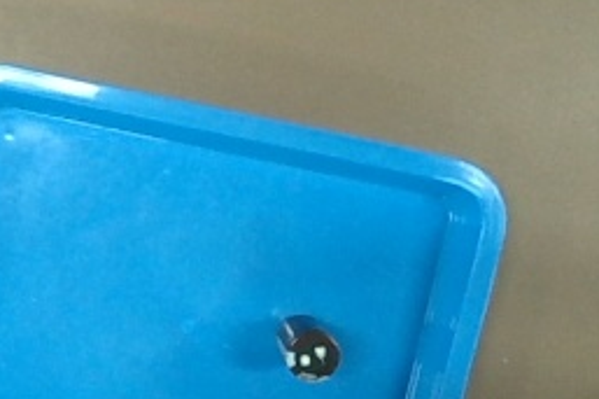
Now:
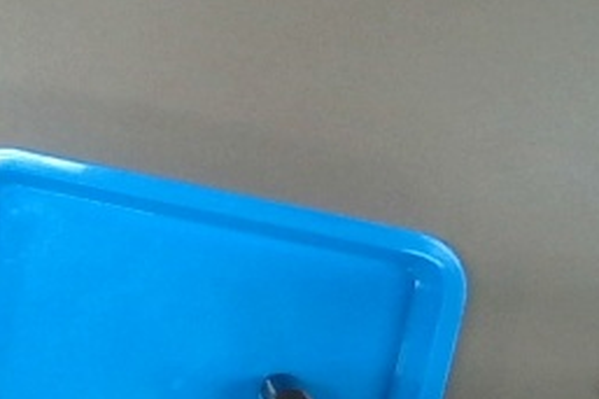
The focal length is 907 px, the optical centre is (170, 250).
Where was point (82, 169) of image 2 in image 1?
[83, 89]
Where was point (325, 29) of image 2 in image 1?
out of view
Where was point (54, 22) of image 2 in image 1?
out of view
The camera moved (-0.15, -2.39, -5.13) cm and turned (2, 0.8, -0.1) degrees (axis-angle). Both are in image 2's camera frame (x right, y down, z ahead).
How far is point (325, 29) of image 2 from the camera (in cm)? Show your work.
In image 1: out of view, so can't triangulate
Depth ≈ 59.2 cm
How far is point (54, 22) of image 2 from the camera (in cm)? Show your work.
In image 1: out of view, so can't triangulate
Depth ≈ 58.8 cm
